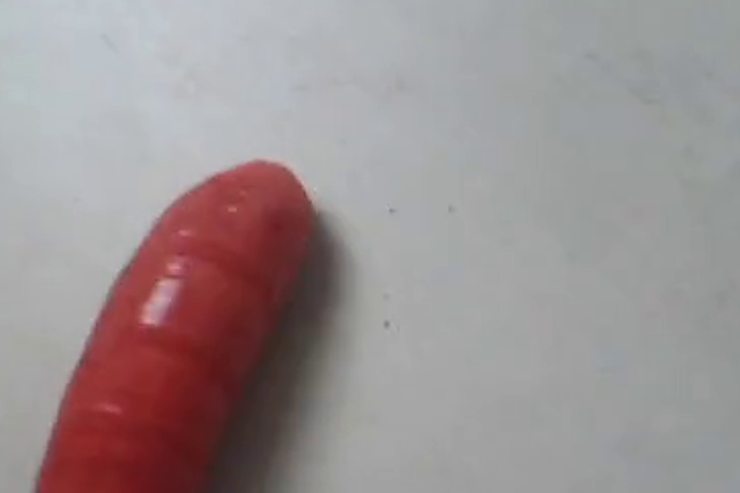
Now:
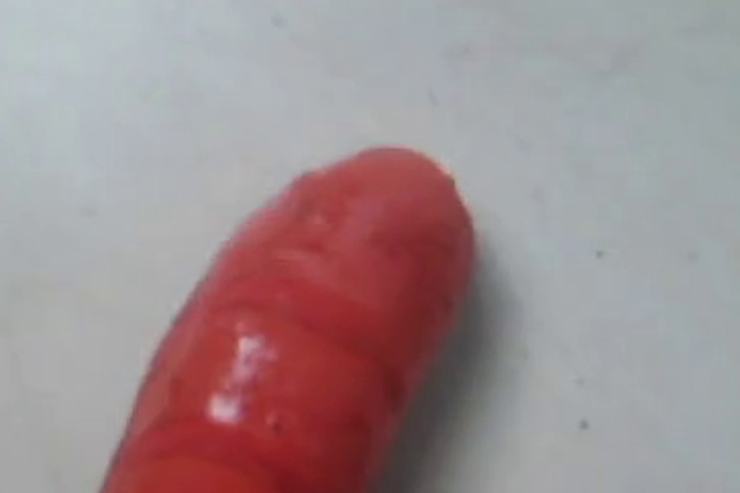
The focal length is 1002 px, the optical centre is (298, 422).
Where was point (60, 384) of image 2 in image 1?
[43, 317]
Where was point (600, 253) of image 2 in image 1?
[384, 216]
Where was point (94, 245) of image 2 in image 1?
[66, 226]
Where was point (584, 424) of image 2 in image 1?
[377, 329]
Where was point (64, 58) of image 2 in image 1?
[50, 110]
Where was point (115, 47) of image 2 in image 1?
[80, 102]
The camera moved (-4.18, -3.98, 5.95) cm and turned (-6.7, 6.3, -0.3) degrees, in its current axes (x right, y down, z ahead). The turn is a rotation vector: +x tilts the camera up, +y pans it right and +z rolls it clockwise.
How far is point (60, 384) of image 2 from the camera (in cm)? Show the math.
Same point in image 1: (43, 317)
Lens distortion: small
With the camera's turn undone = (43, 317) rotated by (6.7, -6.3, 0.3) degrees = (-84, 189)
Disparity in y = 189 - 384 = -195 px
Pixels from centre = 189 - 422 = -233 px
Depth = (focal length * move down - pixels from centre * move ahead) / disparity = (1002 * (-3.98) - (-233) * 5.95) / (-195) = (-3987.96 - (-1386.35)) / (-195) = -2601.61 / (-195) = 13.3 cm
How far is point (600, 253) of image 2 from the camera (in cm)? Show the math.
Same point in image 1: (384, 216)
Lens distortion: small
With the camera's turn undone = (384, 216) rotated by (6.7, -6.3, 0.3) degrees = (276, 91)
Disparity in x = 276 - 600 = -324 px
Pixels from centre = 276 - 298 = -22 px
Depth = (focal length * move right - pixels from centre * move ahead) / disparity = (1002 * (-4.18) - (-22) * 5.95) / (-324) = (-4188.36 - (-130.9)) / (-324) = -4057.46 / (-324) = 12.5 cm
